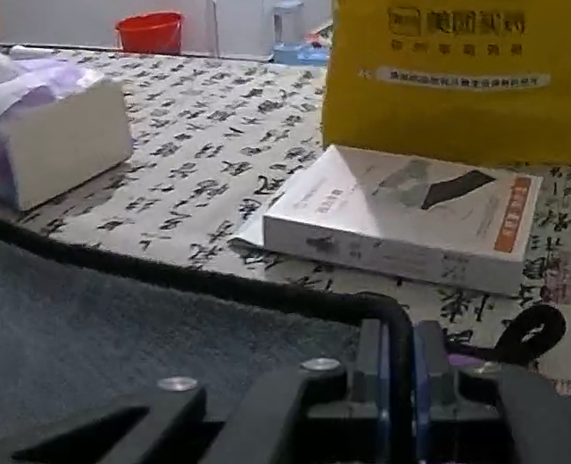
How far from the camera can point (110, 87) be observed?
1.415ft

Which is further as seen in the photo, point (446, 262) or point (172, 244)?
point (172, 244)

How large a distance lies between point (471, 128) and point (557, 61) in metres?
0.069

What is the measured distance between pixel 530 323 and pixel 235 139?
0.284 m

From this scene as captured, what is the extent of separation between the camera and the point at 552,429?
0.074m

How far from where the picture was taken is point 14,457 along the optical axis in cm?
7.2

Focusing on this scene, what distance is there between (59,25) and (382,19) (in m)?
3.283

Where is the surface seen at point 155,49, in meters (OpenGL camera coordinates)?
(-0.601, 0.803, -2.875)

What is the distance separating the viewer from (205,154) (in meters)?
0.463

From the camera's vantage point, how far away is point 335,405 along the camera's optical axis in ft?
0.315

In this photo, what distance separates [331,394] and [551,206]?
31.0 cm

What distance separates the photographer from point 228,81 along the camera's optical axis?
609 millimetres

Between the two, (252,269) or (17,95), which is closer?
(252,269)

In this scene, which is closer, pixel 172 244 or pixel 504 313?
pixel 504 313

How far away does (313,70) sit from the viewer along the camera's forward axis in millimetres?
617

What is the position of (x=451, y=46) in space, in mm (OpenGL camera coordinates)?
(95, 108, -367)

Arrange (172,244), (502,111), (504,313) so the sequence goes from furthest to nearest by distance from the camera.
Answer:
(502,111)
(172,244)
(504,313)

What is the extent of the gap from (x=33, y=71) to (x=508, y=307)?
0.334 meters

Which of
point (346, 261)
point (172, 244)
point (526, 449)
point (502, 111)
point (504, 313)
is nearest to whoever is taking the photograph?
point (526, 449)

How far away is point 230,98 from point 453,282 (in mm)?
317

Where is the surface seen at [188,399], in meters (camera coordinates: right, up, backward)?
(-0.014, -0.023, -0.088)

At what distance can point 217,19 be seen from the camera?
288.0cm

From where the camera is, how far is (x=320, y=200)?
0.346 m
